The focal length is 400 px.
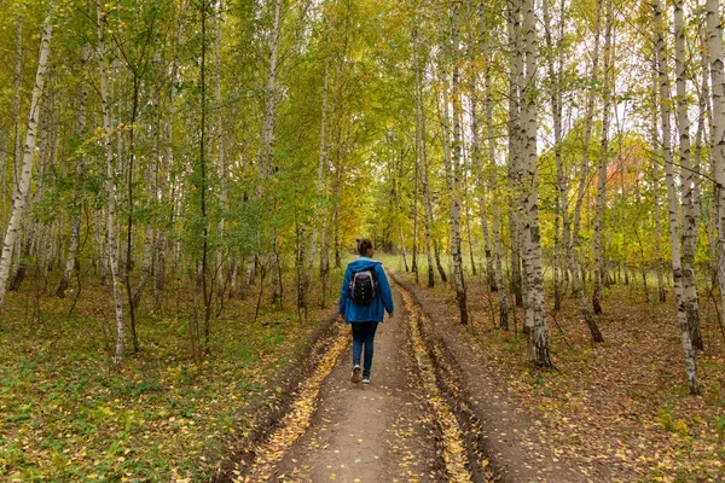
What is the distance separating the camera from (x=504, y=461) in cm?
446

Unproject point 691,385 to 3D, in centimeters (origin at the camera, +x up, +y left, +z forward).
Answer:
(-233, -532, 654)

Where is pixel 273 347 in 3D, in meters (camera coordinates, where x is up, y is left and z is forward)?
(-2.36, 1.99, 9.05)

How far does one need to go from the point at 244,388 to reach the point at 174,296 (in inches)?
408

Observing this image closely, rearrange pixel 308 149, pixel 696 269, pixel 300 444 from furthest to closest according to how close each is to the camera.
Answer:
pixel 308 149 > pixel 696 269 > pixel 300 444

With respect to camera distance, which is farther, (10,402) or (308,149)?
(308,149)

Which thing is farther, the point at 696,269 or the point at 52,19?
the point at 696,269

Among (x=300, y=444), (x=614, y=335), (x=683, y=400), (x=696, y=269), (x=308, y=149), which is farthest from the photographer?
(x=308, y=149)

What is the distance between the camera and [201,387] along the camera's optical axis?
6.55 meters

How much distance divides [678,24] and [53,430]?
1018cm

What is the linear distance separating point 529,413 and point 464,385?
1307 millimetres

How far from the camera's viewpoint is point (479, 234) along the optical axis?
2342cm

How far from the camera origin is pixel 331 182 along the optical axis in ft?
73.0

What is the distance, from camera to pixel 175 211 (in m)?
10.5

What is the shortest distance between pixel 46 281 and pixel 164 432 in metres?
11.7

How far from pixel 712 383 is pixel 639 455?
3690 mm

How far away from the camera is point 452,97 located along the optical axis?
1188cm

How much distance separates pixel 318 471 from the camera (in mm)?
4410

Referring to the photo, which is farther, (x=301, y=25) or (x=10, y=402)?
(x=301, y=25)

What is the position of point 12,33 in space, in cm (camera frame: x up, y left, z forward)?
(711, 1194, 1381)

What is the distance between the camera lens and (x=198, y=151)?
31.2ft

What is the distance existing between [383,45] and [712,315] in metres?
14.3

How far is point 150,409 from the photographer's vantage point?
5.57 metres
